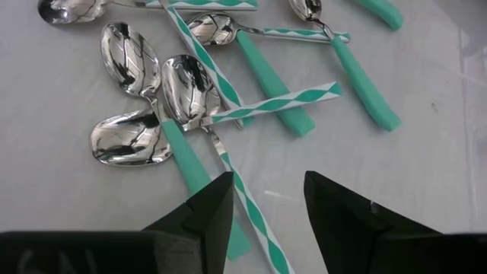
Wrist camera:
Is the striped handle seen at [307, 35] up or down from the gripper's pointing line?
up
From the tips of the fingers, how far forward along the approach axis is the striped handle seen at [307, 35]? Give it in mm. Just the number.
173
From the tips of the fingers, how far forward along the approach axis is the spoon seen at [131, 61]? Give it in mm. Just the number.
91
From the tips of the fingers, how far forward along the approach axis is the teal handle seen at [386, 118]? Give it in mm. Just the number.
129
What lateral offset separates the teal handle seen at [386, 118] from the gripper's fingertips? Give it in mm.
123 right
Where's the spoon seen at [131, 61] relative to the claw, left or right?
left
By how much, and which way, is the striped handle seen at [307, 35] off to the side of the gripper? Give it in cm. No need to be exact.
5 right
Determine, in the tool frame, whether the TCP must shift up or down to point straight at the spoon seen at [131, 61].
up
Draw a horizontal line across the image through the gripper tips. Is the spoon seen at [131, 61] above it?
yes
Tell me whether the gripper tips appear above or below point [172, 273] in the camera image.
above
